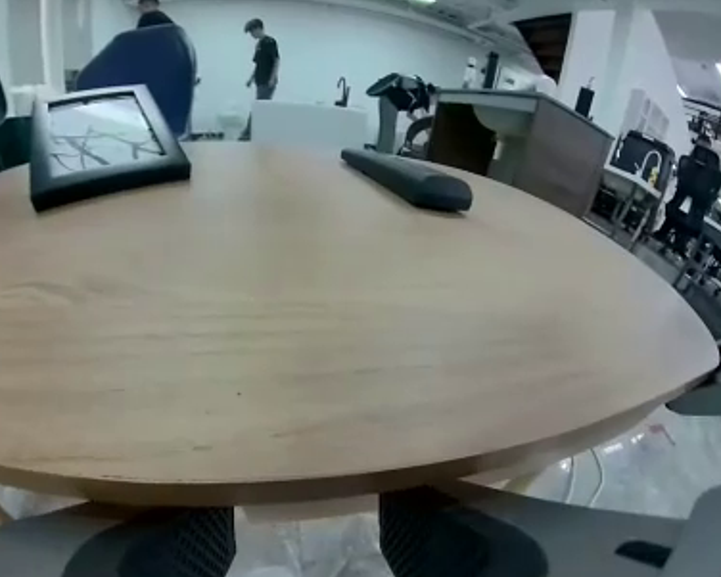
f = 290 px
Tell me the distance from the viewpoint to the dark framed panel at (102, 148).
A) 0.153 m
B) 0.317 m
A
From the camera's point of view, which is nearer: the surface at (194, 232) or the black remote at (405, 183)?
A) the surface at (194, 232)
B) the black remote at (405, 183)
A
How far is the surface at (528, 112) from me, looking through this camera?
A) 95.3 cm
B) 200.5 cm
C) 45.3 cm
A
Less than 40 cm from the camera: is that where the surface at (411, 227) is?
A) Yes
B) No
A
